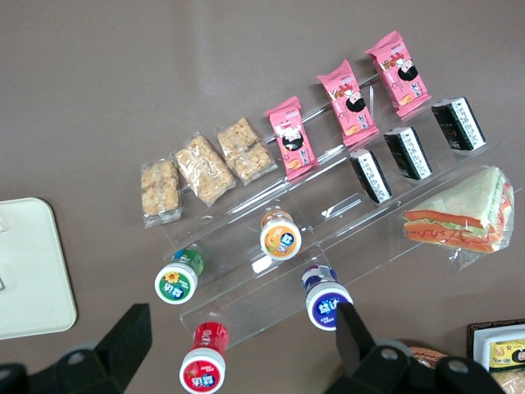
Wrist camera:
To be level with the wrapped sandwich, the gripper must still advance 208 millimeters.
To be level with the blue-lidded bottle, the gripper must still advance 205 millimeters.
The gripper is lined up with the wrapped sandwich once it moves 231 millimeters to the right and 4 millimeters up.
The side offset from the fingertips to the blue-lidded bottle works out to 79 millimeters to the right.
